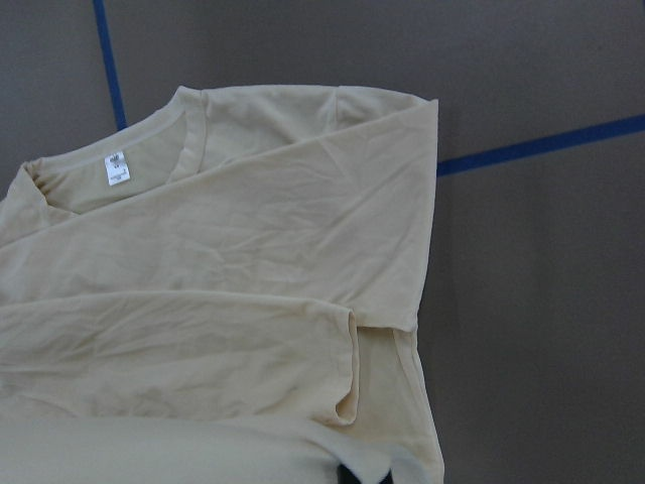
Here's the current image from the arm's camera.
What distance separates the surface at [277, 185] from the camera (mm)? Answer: 355 millimetres from the camera.
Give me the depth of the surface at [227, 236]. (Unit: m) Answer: About 0.368 metres from the camera.
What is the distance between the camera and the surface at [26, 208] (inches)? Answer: Somewhere near 16.7 inches.
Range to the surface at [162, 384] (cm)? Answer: Around 39.4 centimetres.
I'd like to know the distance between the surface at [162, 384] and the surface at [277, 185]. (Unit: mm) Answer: Roughly 197 millimetres in a straight line.
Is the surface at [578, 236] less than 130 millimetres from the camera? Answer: No
